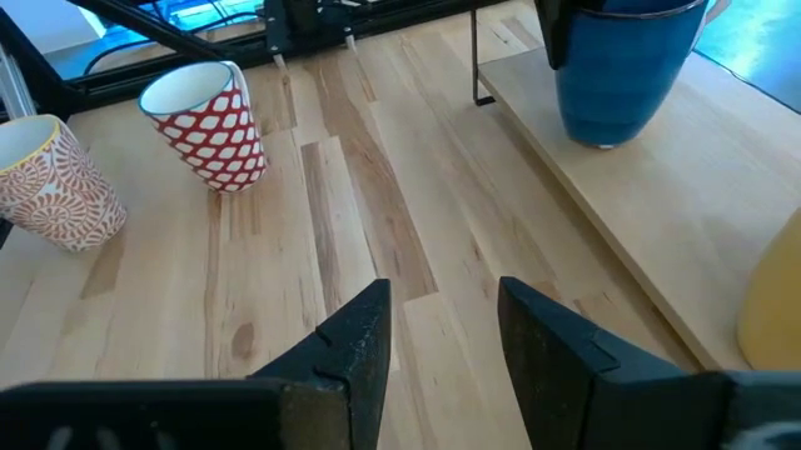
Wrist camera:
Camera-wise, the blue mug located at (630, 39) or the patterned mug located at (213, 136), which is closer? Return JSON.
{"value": "blue mug"}

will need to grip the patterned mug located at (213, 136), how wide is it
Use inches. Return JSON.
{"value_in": 3.2}

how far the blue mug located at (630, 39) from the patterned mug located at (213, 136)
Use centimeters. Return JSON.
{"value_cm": 33.1}

